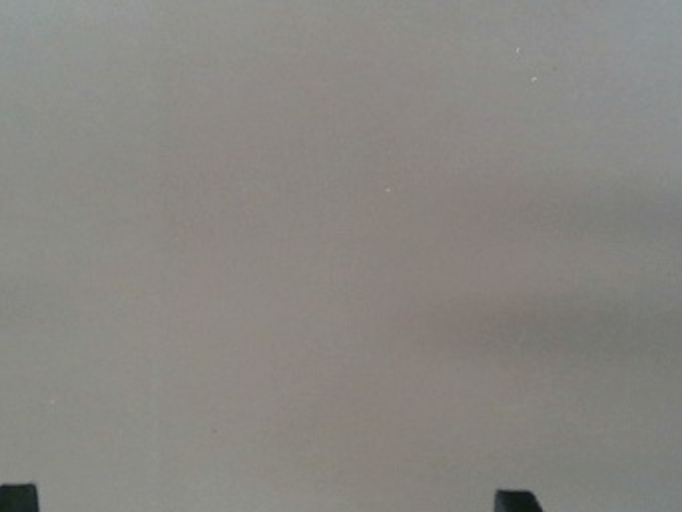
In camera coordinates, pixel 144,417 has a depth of 0.603 m.
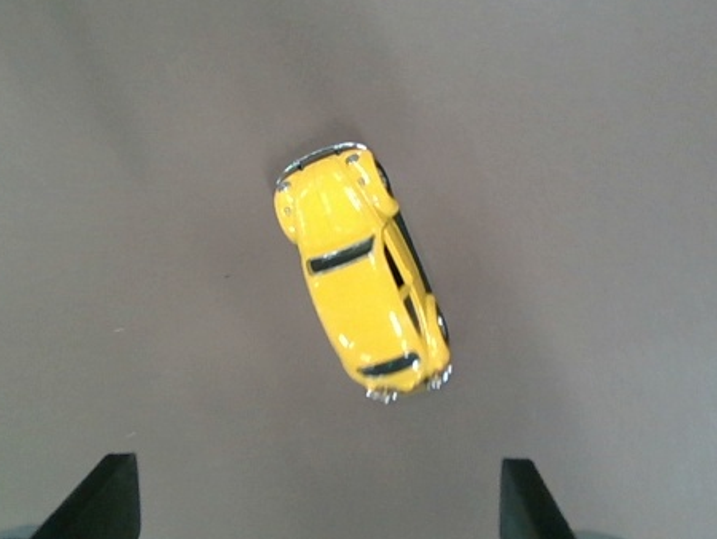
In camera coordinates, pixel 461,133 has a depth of 0.252 m.
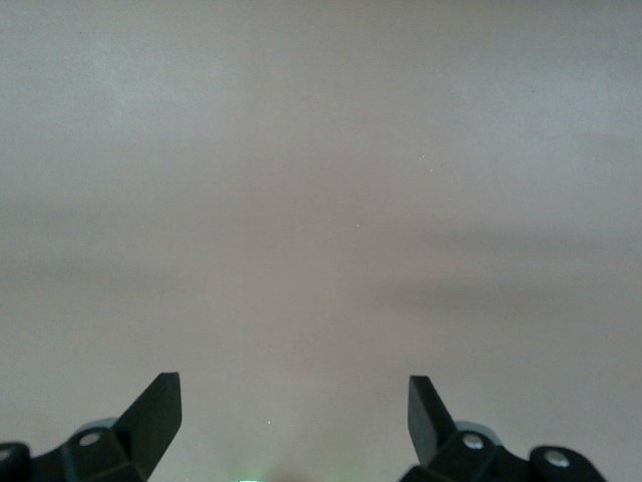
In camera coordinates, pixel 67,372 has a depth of 0.620 m.
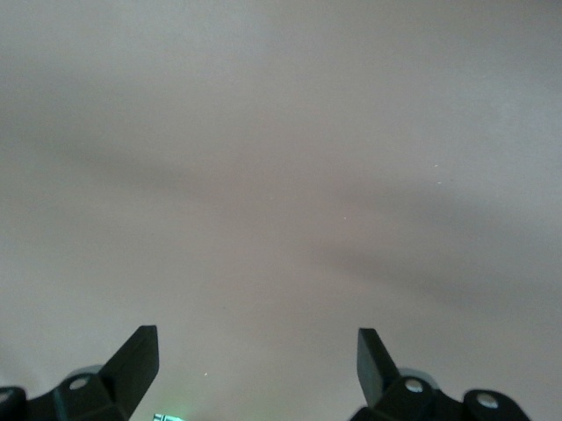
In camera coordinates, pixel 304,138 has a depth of 0.431 m.
